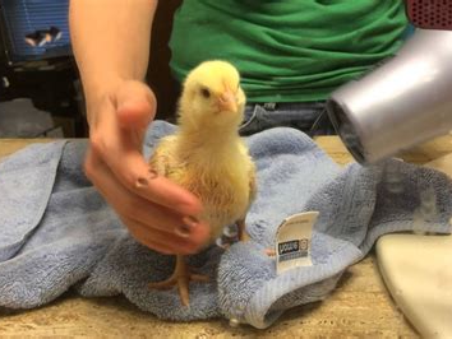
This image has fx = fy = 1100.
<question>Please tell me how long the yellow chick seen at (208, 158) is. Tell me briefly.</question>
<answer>17.1 cm or so.</answer>
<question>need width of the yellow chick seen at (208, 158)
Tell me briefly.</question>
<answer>roughly 7.0 cm</answer>
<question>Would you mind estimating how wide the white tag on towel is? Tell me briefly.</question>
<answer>Best guess: 2.6 cm.</answer>
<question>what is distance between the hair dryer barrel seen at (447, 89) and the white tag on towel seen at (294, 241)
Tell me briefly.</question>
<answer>Somewhere around 16.8 cm.</answer>
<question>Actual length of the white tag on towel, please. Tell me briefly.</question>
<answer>Around 4.9 cm, longest side.</answer>
